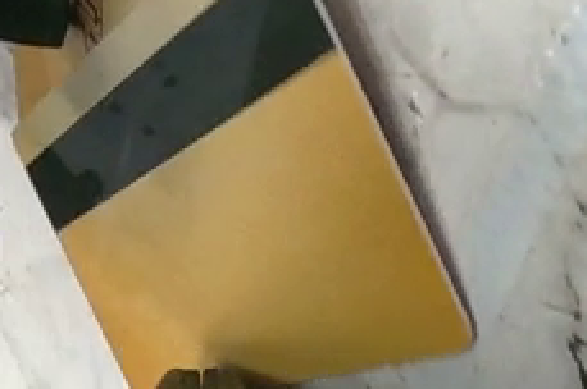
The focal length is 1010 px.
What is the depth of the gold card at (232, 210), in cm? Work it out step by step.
Physical size ≈ 5.4 cm
Edges: (136, 7), (311, 377)
Apparent size = sqrt((311 - 136)^2 + (377 - 7)^2) = 409 px
Depth = focal length * physical size / apparent size = 1010 * 5.4 / 409 = 13.3 cm
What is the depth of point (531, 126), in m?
0.094
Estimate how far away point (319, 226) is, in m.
0.120
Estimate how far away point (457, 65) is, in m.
0.099
